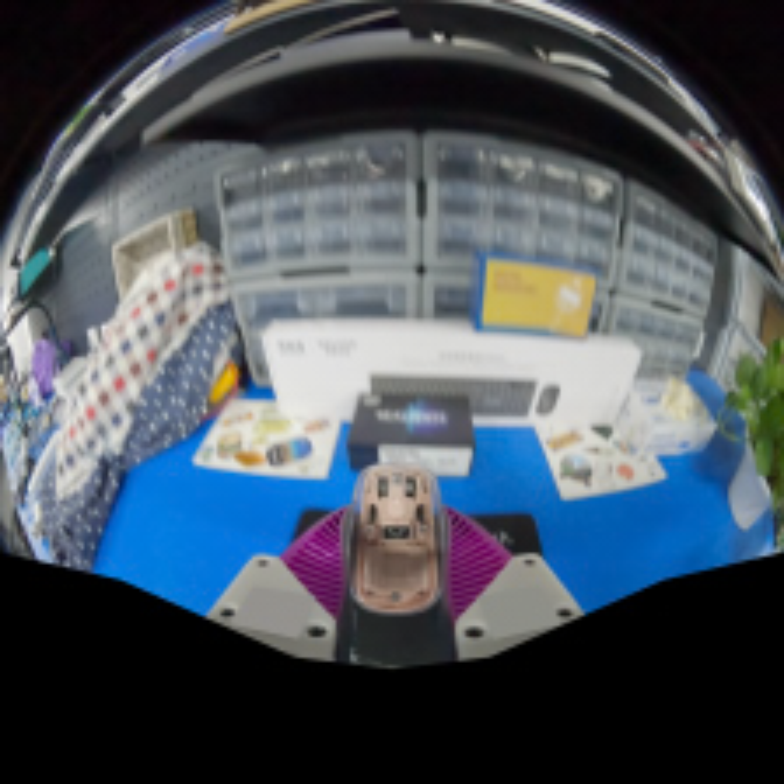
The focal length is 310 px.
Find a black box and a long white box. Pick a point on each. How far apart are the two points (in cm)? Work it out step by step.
Black box: at (435, 435), depth: about 34.7 cm
Long white box: at (313, 365), depth: about 39.7 cm
Gap across the image: about 17.7 cm
Depth gap = 39.7 - 34.7 = 5.0 cm
Distance = sqrt(gap across the image^2 + depth gap^2) = sqrt(17.7^2 + 5.0^2) = 18.4 cm
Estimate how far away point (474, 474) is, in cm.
35.9
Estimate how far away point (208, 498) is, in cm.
32.4
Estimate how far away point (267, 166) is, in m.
0.295
